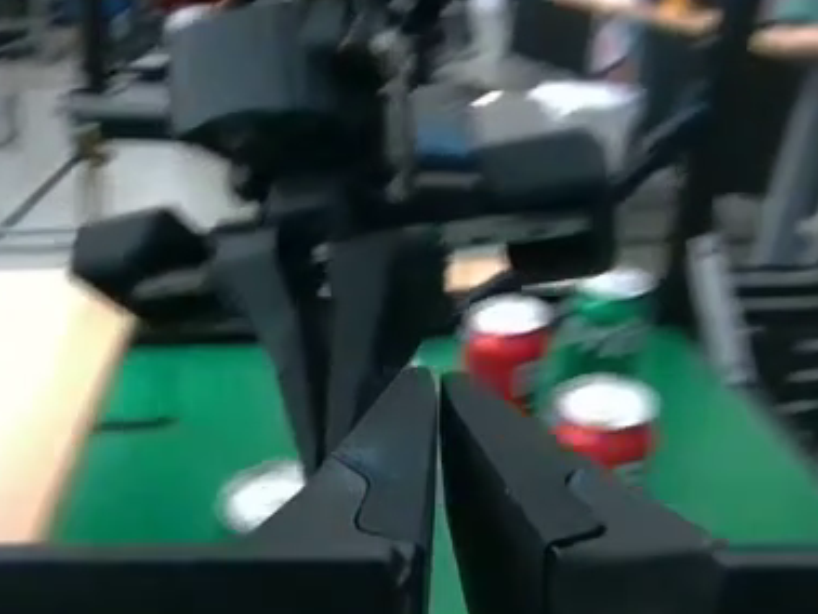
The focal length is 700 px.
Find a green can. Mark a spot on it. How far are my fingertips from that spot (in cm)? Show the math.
Where the fingertips would meet: at (437, 399), depth ≈ 11.0 cm
Green can: at (609, 312), depth ≈ 55.1 cm
Ahead = object depth - fingertip depth = 55.1 - 11.0 = 44.1 cm
Right of the fingertips ≈ 17.6 cm
Down from the fingertips ≈ 0.9 cm
Straight-line distance = sqrt(ahead^2 + right^2 + down^2) = sqrt(44.1^2 + 17.6^2 + 0.9^2) = 47.5 cm
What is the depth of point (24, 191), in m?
3.401
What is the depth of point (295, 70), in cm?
18.6
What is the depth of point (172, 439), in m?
0.572
